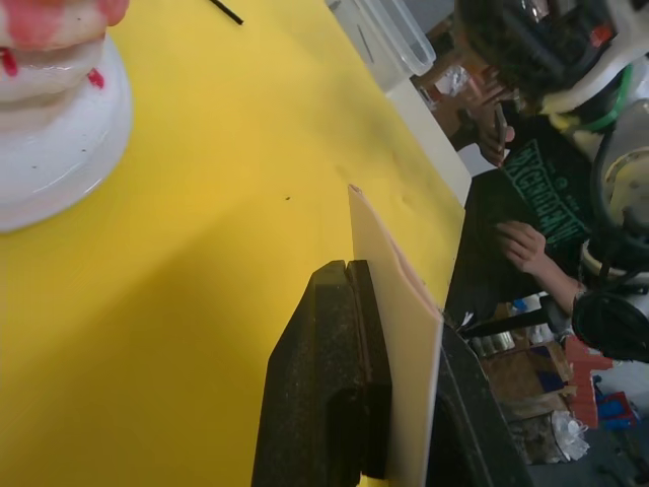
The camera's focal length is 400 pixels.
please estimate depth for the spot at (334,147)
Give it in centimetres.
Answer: 25.7 cm.
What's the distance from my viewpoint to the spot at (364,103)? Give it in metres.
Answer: 0.335 m.
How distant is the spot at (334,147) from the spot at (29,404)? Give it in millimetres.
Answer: 208 mm.
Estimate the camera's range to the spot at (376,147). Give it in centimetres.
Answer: 31.1 cm.
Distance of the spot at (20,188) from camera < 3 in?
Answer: No.
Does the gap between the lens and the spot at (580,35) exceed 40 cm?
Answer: No.
